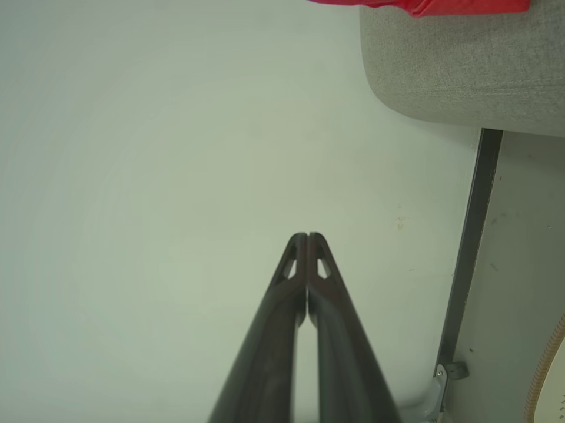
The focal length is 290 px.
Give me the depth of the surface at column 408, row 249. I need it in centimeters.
~65 cm
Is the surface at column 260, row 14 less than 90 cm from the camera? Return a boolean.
true
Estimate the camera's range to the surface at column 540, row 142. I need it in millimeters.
~473 mm
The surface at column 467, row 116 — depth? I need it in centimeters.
~25 cm
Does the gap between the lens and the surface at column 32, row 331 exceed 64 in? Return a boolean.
false
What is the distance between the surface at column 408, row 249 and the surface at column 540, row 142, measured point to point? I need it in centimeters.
~33 cm
